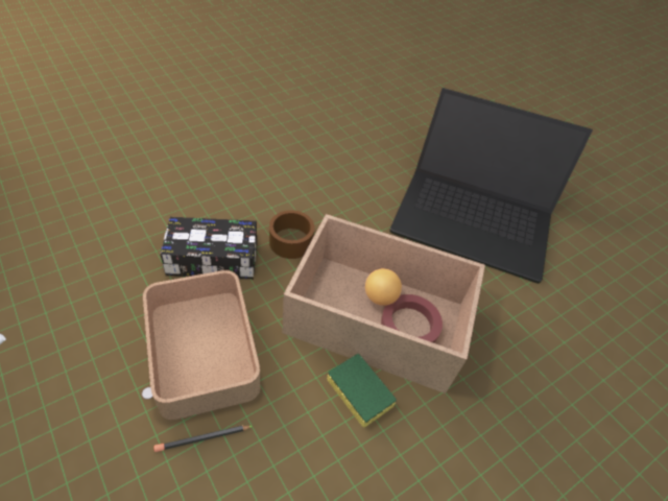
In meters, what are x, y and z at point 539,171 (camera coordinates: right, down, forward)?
(0.457, -0.176, 1.118)

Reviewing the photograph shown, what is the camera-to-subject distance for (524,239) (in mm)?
1086

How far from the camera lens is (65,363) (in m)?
0.807

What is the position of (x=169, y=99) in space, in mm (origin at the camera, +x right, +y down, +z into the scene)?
(-445, -407, 1319)

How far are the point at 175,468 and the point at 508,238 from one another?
0.790 meters

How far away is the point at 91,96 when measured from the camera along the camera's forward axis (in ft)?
4.250

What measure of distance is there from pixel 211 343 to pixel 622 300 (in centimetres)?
81.6

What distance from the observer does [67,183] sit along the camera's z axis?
3.537 feet

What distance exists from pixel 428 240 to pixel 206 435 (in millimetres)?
586

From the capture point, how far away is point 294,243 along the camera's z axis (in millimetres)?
966

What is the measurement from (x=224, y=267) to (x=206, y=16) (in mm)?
1118

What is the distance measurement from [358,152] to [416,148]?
15.7 centimetres

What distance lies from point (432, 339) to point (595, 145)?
0.849 m

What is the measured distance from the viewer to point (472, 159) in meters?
1.151

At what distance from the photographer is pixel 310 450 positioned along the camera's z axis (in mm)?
758

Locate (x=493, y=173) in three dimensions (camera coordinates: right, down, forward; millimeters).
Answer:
(366, -177, 1150)

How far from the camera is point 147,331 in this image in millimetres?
789

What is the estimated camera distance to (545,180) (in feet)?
3.680
